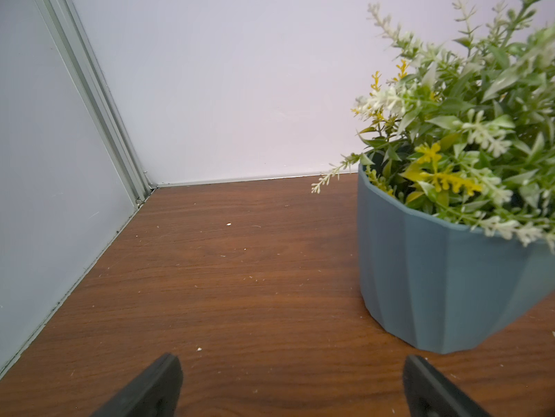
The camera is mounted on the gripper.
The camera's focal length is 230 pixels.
(1) Sideways and up-down adjustment to point the claw at the faceted blue-grey pot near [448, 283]? Round it.
Solution: 9 cm right, 0 cm up.
(2) How far to go forward till I'm level with the faceted blue-grey pot? Round it.
Solution: 4 cm.
